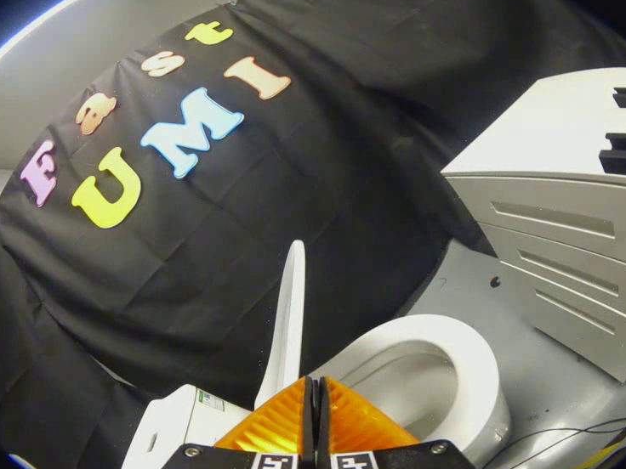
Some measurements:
* **the cistern at [168, 438] → the spot at [503, 310] length:** 1111 mm
* **the spot at [299, 135] → the spot at [275, 170] length:** 210 mm
* **the spot at [403, 119] → the spot at [438, 138] length:** 178 mm
* **the spot at [326, 306] → the spot at [188, 321] length:** 582 mm
* **closer to camera (the spot at [403, 119] vs the cistern at [168, 438]):** The cistern at [168, 438]
